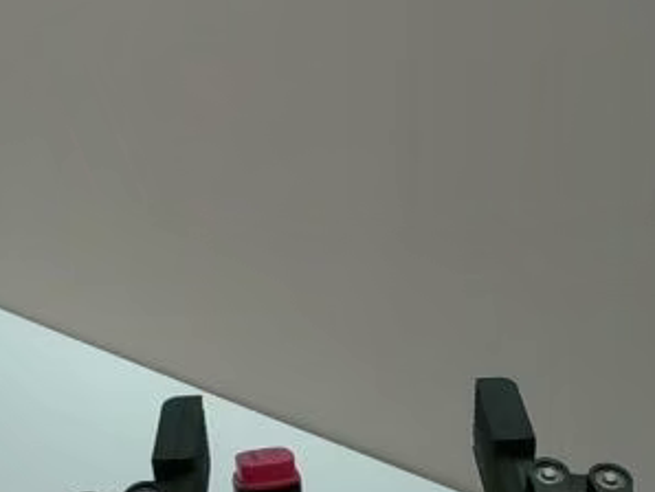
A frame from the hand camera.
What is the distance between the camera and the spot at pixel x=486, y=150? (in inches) I'd say 16 in.
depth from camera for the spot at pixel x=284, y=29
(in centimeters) Around 45 cm.
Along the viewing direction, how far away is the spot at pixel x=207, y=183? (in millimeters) Approximately 509 mm.
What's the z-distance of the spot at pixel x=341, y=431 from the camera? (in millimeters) About 504 mm from the camera.
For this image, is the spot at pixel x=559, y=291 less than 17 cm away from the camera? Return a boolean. False
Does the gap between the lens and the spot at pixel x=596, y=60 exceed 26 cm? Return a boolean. True
